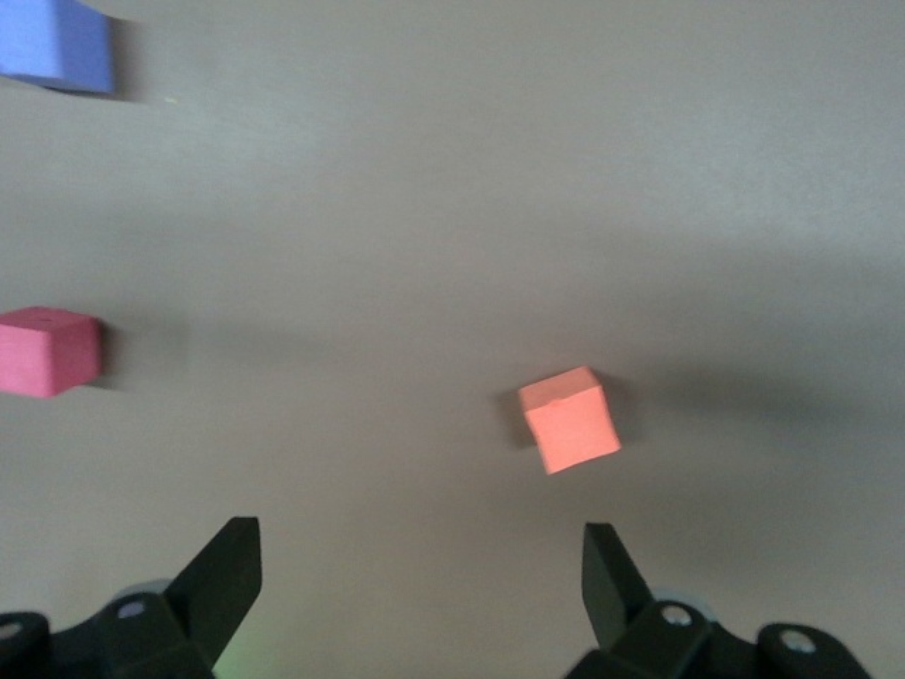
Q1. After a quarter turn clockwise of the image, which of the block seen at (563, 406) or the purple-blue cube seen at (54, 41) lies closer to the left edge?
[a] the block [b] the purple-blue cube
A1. a

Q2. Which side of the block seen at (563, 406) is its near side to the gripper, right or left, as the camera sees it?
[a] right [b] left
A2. b

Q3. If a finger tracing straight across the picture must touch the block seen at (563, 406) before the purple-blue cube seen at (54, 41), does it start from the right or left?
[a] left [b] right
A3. b

